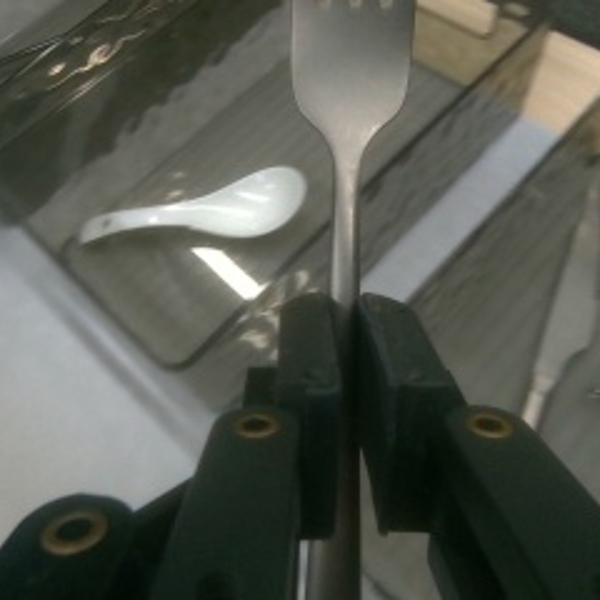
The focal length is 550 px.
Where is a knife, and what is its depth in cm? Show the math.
Position in the image: (573, 311)
Edges: (552, 300), (595, 314)
Span in pixels = sqrt((595 - 552)^2 + (314 - 300)^2) = 45 px
Physical span ≈ 2.1 cm
Distance = focal length * physical span / span in pixels = 550 * 2.1 / 45 = 25.7 cm
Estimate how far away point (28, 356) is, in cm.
29.5
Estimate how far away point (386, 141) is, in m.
0.328
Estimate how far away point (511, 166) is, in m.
0.311
